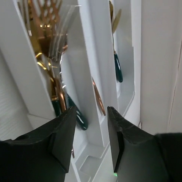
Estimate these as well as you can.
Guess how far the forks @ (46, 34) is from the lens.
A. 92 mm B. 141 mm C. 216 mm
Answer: B.
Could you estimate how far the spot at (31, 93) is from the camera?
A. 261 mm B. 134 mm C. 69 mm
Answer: B.
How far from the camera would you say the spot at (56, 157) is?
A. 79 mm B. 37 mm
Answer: A.
